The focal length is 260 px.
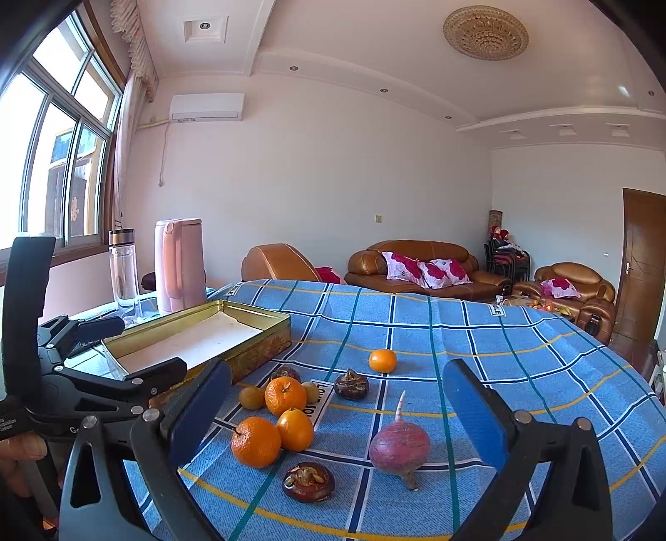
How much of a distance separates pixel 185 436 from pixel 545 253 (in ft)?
14.737

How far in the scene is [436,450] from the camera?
199mm

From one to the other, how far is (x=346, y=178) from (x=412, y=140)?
4.047ft

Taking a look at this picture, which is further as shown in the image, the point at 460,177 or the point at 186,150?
the point at 460,177

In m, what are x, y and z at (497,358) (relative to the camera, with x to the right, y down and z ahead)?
(0.273, 0.122, 0.358)

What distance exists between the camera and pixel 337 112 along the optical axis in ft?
8.384

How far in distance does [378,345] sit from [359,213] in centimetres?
272.0

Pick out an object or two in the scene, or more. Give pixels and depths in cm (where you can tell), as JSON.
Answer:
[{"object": "gold tin tray", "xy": [267, 333], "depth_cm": 37.0}, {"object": "clear bottle", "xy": [124, 271]}, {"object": "pink kettle", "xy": [180, 264], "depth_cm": 49.4}, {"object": "purple-red radish", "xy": [400, 447], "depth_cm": 16.5}]

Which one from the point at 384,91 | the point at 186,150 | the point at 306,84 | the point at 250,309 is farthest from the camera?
the point at 384,91

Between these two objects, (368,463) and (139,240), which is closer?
(368,463)

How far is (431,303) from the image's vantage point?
511mm

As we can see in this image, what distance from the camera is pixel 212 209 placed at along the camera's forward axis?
231.1cm

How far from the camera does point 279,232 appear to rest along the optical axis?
104.46 inches

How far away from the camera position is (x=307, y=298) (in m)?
0.570

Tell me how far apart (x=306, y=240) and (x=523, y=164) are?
3.921 m

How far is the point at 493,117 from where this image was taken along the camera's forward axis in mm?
2676

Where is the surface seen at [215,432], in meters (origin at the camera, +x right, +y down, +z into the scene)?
(-0.125, 0.151, 0.212)

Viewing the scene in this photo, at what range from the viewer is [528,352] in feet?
1.151
